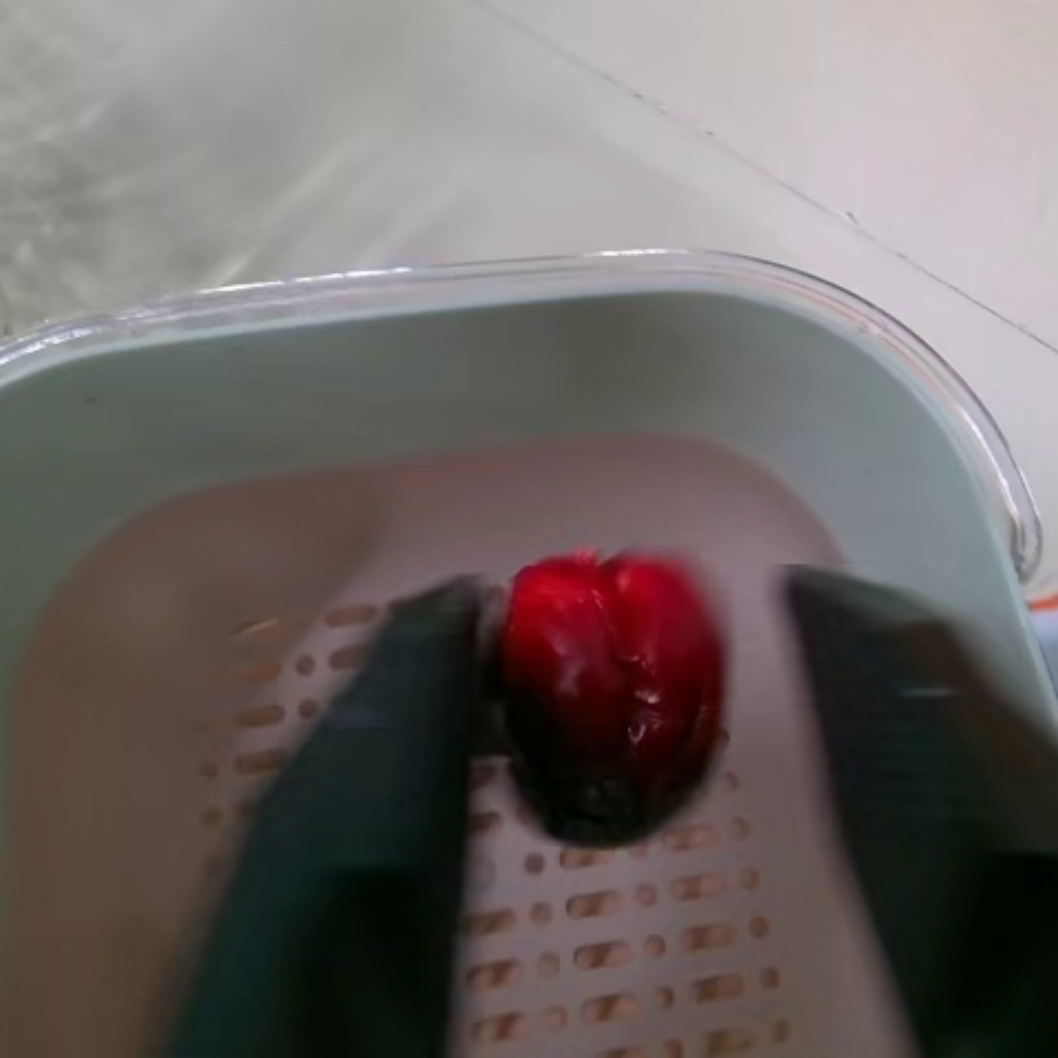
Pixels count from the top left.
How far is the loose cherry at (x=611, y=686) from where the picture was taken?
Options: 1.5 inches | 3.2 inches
3.2 inches

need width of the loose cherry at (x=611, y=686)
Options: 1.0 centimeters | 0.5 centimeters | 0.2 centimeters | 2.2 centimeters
2.2 centimeters

